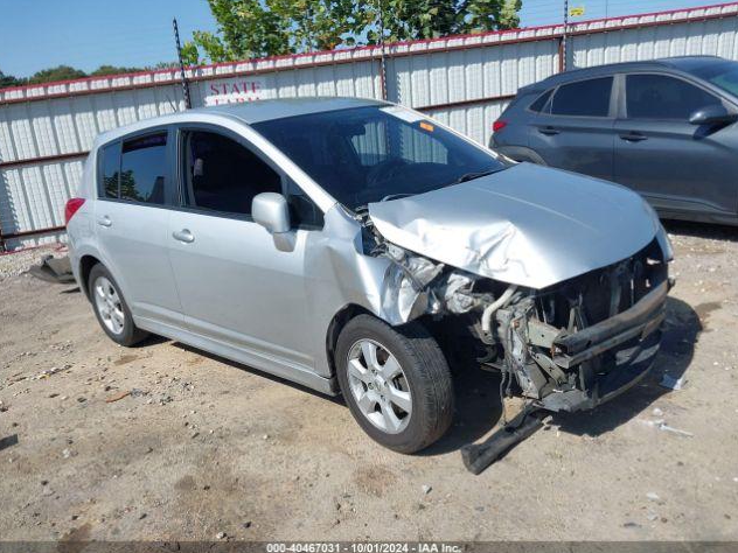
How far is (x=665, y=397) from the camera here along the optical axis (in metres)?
4.03

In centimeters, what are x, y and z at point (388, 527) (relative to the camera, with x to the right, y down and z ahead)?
(9, 117, 319)

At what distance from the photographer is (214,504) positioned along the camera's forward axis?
3.53 m

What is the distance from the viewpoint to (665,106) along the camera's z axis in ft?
22.3

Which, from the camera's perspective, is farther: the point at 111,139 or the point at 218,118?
the point at 111,139

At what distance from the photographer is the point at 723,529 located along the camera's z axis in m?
2.95

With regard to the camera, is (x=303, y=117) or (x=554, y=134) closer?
(x=303, y=117)

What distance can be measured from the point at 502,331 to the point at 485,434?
0.83 m

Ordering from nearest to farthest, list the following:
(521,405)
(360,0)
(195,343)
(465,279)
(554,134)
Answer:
(465,279) < (521,405) < (195,343) < (554,134) < (360,0)

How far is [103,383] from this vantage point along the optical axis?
521 cm

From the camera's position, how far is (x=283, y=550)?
3.14 m

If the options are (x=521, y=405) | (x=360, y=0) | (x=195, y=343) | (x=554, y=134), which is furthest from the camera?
(x=360, y=0)

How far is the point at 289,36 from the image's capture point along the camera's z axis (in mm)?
15309

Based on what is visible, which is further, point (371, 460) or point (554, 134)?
point (554, 134)

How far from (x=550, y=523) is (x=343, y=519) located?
0.96m

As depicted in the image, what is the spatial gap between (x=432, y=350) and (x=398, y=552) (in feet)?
3.15

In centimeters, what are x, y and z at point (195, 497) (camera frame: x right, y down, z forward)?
(-91, 117, 360)

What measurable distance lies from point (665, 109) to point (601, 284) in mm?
4144

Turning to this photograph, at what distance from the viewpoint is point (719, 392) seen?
4023 mm

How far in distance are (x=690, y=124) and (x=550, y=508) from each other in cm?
467

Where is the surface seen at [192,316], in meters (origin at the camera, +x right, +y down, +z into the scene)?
(-1.24, 0.28, 4.78)

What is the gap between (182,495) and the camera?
3.64m

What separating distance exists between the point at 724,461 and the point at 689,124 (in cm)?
410
